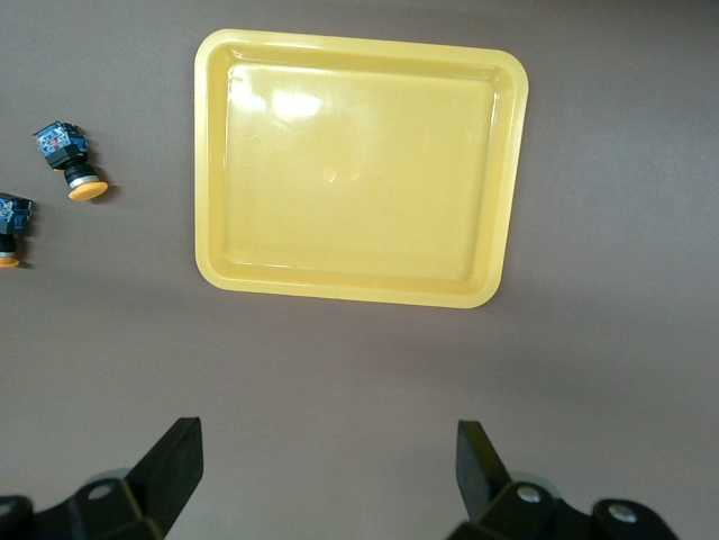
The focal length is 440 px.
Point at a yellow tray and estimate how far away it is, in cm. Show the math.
Pixel: (353, 169)
Endpoints: (195, 157), (514, 181)
Span in the image = sqrt((514 - 195)^2 + (181 - 157)^2) = 320 px
Real span ≈ 33.4 cm
Distance = focal length * real span / span in the image = 440 * 33.4 / 320 = 45.9 cm
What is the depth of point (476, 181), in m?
0.47
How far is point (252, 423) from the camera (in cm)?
54.3
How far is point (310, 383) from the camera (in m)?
0.53
